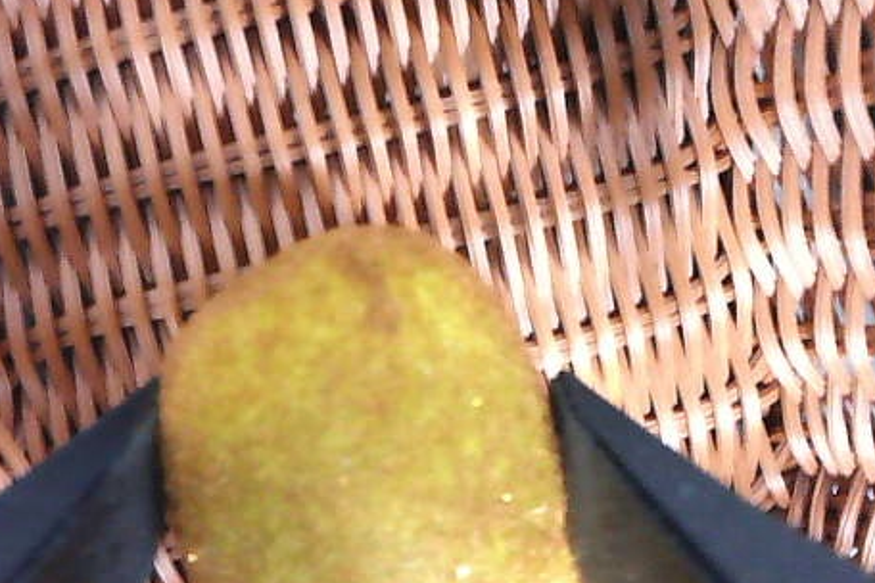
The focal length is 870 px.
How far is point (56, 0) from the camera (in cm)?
14.7
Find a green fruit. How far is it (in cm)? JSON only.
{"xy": [365, 486], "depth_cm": 10.4}
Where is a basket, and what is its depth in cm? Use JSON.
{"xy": [50, 93], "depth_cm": 14.9}
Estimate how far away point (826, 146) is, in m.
0.140
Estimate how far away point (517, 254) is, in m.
0.155
